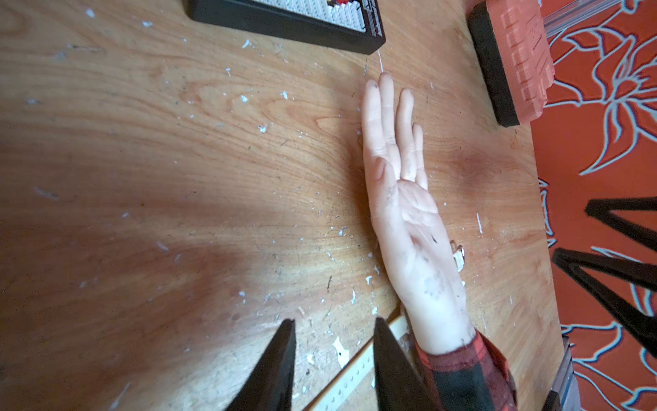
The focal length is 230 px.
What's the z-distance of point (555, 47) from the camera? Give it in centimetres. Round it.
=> 60
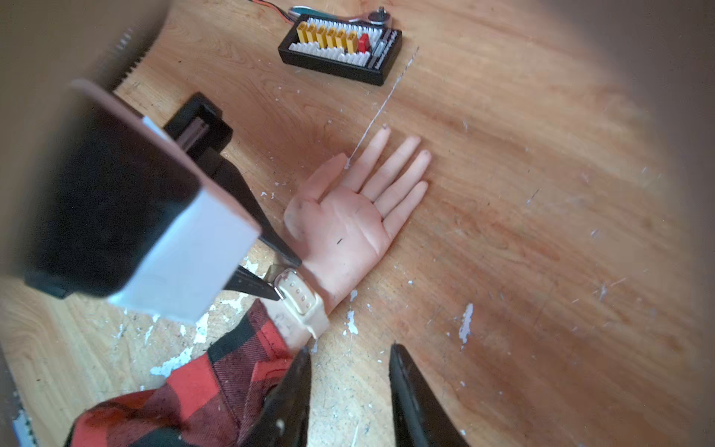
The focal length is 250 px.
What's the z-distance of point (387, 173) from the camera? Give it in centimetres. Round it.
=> 24
